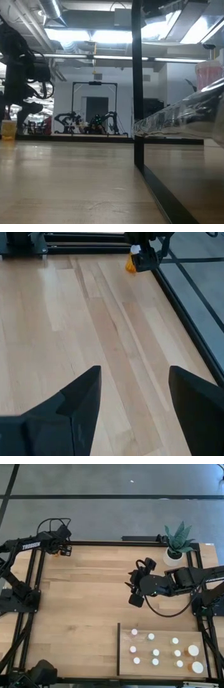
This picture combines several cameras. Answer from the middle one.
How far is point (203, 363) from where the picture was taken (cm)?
Around 49.8 cm.
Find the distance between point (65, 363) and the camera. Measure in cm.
I'd estimate 41.1 cm.
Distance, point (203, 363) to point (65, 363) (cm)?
Just about 33.3 cm.
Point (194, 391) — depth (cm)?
Its depth is about 7.9 cm.
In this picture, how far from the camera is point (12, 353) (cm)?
Roughly 39.4 cm.
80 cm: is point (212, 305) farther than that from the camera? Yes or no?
yes
